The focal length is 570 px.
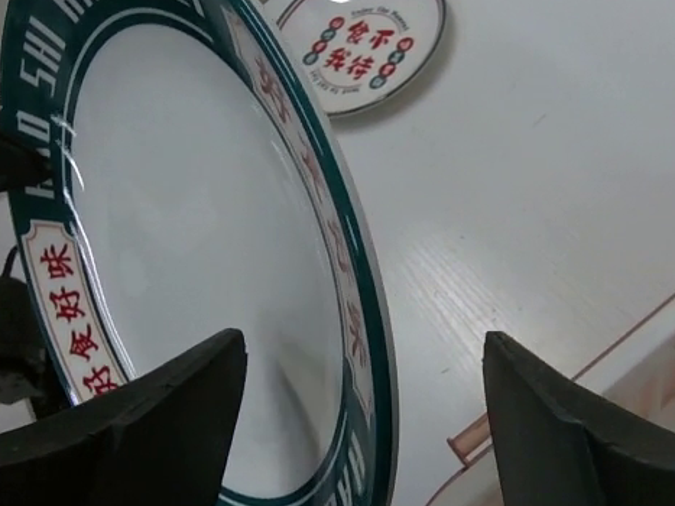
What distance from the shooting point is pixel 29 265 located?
231 millimetres

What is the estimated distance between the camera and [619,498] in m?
0.06

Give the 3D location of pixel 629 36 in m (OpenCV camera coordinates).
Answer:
(0.251, -0.186, 0.470)

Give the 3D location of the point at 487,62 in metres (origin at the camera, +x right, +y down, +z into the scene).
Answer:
(0.140, -0.176, 0.520)

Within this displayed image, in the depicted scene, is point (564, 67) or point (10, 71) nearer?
point (10, 71)

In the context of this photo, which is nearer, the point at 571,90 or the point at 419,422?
the point at 419,422

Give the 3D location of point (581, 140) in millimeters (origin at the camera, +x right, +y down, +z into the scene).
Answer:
(200, -92, 450)

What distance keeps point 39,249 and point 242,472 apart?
12.2 cm

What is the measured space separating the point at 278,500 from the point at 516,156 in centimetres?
37.7

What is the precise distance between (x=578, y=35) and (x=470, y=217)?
0.20 m

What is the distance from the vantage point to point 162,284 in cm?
20.5

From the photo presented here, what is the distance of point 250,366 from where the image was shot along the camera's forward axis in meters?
0.18

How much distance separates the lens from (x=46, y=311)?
0.23m

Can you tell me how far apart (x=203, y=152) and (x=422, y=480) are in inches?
12.32

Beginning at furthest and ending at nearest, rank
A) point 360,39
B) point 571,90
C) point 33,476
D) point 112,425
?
point 360,39, point 571,90, point 112,425, point 33,476

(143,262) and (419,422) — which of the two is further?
(419,422)

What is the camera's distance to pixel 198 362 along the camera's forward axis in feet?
0.38

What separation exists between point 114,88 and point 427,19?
44.1cm

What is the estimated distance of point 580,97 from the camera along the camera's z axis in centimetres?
46.7

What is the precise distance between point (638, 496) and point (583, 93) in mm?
478

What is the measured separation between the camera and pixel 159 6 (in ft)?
0.51

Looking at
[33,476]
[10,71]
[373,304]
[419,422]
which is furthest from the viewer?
[419,422]

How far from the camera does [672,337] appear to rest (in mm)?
225
